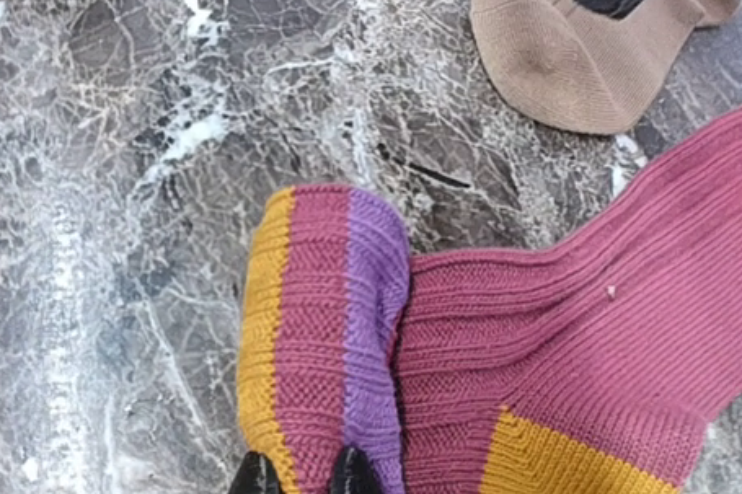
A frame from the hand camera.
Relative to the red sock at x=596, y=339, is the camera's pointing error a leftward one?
Yes

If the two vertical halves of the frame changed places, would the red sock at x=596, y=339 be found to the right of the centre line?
No

